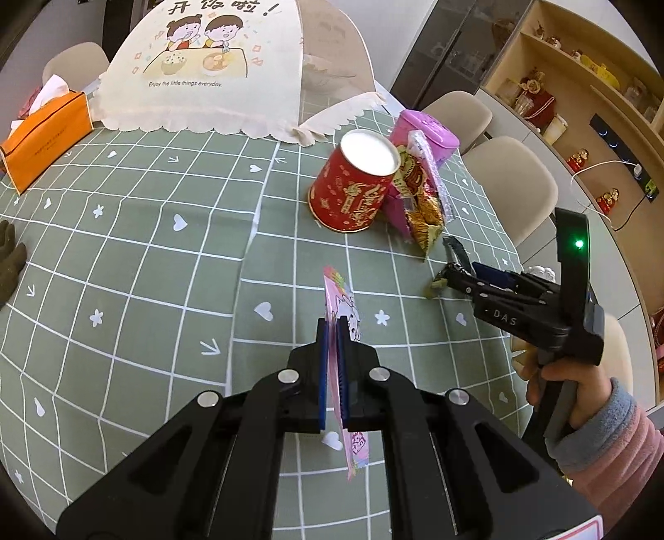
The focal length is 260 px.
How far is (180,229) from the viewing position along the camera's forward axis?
7.62 inches

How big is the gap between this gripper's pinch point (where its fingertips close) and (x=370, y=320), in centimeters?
8.6

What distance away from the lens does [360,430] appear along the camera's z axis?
2.62 inches

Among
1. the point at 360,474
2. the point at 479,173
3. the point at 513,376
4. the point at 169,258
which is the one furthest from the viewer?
the point at 479,173

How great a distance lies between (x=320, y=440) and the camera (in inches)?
5.67

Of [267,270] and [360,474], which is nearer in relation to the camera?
[360,474]

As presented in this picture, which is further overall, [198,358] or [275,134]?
[275,134]

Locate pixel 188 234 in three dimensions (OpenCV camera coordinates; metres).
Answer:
(-0.120, -0.026, 0.193)

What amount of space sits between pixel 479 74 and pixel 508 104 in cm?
23.5

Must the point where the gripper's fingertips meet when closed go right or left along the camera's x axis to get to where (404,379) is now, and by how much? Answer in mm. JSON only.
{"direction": "right", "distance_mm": 25}

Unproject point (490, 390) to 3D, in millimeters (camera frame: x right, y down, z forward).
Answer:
(169, 131, 205)

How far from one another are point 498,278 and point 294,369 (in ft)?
0.827

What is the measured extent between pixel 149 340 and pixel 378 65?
7.057 ft

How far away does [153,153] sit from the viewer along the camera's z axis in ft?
0.750

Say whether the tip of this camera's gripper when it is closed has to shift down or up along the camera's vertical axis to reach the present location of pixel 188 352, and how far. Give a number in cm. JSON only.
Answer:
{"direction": "down", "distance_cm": 2.4}

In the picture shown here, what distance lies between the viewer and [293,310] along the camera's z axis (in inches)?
7.53

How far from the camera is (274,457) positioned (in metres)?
0.047

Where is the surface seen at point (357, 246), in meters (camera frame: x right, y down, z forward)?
(0.028, -0.019, 0.247)

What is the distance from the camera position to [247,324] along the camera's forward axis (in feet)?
0.569

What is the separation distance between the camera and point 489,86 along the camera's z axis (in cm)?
89.3

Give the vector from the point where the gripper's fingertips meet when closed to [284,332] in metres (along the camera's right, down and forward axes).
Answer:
(-0.033, 0.014, 0.049)

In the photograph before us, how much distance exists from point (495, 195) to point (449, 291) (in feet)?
2.512

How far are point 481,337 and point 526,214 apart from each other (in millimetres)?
715

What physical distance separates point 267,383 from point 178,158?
0.274 metres

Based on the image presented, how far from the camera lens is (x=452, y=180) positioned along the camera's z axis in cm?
41.6

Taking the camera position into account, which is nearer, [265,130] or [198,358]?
[198,358]

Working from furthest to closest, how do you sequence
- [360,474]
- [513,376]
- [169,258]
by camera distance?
[513,376]
[169,258]
[360,474]
